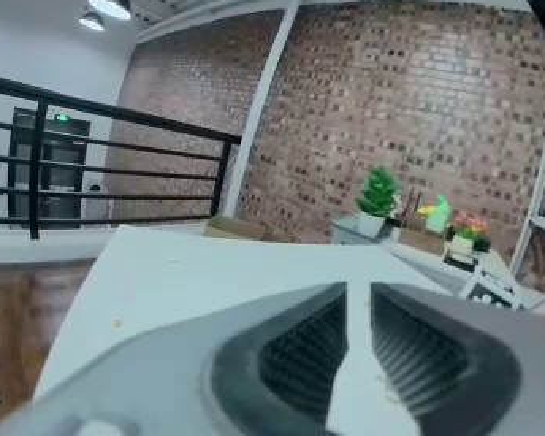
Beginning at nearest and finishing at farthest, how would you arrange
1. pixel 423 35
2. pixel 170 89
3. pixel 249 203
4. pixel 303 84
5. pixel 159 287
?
1. pixel 159 287
2. pixel 423 35
3. pixel 303 84
4. pixel 249 203
5. pixel 170 89

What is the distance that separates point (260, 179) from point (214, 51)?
6.058 feet

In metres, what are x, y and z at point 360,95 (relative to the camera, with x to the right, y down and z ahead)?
(0.587, -0.851, 1.440)

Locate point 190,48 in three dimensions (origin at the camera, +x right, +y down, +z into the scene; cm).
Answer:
(-131.4, -231.2, 295.2)

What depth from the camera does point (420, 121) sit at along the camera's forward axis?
3.935 ft

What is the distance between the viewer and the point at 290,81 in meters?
1.820

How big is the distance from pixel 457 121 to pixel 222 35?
9.207 ft

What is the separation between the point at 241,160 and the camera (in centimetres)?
203.5

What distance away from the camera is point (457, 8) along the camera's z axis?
2.874 ft

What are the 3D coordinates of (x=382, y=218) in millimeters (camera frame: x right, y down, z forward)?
(420, 11, 865)

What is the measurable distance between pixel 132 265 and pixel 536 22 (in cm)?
222.0

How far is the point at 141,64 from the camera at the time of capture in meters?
4.296

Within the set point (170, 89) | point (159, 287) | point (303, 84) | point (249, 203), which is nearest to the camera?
point (159, 287)

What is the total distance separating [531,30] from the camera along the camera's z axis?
1.942ft

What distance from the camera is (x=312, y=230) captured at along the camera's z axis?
70.95 inches

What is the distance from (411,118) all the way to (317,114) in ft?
2.353

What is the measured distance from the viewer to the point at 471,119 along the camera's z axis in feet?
3.257

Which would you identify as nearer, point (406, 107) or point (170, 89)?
point (406, 107)

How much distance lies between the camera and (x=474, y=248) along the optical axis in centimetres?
94.2

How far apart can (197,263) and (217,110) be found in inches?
92.94

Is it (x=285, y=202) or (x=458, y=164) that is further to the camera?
(x=285, y=202)

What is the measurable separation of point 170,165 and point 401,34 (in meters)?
3.099
